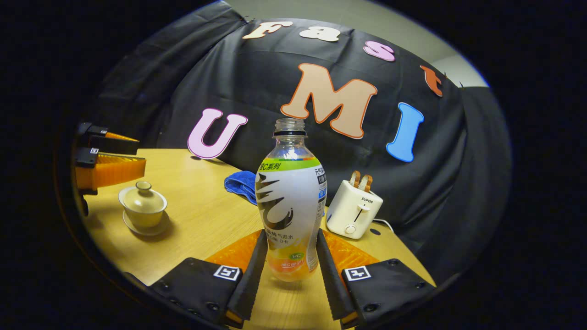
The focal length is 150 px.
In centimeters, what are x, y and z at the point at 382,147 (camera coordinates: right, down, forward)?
(39.4, -10.5, 57.5)

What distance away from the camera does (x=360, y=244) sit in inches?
15.03

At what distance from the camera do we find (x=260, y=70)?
569 mm

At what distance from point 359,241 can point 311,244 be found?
0.388 meters

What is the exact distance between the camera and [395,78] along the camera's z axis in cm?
49.1

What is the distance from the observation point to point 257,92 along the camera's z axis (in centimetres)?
60.4

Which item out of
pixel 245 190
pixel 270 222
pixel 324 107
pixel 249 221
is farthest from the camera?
pixel 324 107

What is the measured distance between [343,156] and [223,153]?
0.584 meters

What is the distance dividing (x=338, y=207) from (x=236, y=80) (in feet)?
2.575

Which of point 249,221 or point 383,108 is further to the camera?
point 383,108

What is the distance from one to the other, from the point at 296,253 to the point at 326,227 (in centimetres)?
34.9

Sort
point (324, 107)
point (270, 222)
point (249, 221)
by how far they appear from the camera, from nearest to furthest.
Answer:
point (270, 222)
point (249, 221)
point (324, 107)

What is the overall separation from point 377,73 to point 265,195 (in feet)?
2.767

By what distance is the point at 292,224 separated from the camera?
0.108 metres

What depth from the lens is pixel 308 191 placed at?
0.106 m

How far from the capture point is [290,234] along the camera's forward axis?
11.0cm

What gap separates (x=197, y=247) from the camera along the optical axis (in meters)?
0.178

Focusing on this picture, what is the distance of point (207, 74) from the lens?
54.5cm

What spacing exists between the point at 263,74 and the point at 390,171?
2.639 ft

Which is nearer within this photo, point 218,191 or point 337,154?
point 218,191

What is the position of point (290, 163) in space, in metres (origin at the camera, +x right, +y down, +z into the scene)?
(-0.003, -0.004, 0.108)

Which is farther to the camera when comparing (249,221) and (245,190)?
(245,190)

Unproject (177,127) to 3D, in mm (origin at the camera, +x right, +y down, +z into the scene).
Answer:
(-681, -272, 622)
